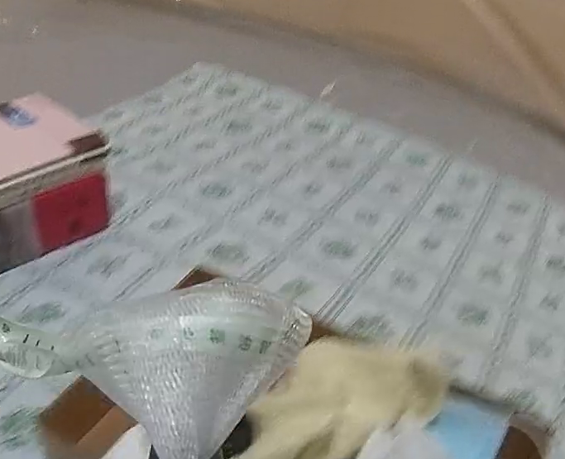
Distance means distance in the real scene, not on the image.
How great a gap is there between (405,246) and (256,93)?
0.452 m

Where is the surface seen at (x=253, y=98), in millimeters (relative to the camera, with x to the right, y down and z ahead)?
(-45, -222, 1035)

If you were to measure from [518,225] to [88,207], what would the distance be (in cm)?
58.0

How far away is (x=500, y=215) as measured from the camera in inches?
33.39

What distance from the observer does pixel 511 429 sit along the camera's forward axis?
44.1 centimetres

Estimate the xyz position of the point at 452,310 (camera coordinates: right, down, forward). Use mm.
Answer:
(186, 83, 650)

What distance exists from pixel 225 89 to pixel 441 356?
64.4cm

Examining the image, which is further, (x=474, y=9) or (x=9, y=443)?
(x=474, y=9)

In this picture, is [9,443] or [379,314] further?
[379,314]

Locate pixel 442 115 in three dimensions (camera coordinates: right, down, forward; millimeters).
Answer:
(299, -216, 1116)

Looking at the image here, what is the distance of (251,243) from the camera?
68.5cm

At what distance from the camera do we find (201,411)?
0.121 meters

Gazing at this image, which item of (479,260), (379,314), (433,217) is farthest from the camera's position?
(433,217)

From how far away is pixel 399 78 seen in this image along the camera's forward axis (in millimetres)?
1243

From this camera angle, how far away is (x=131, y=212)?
27.56 inches

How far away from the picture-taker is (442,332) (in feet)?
2.030

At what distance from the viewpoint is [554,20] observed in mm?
1124

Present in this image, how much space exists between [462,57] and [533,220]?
52.6 cm

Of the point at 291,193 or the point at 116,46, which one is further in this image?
the point at 116,46

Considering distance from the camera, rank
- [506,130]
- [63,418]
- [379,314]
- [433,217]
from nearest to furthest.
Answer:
1. [63,418]
2. [379,314]
3. [433,217]
4. [506,130]

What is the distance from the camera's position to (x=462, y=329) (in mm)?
628

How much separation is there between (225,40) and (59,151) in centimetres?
78.6

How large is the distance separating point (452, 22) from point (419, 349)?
88.1 cm
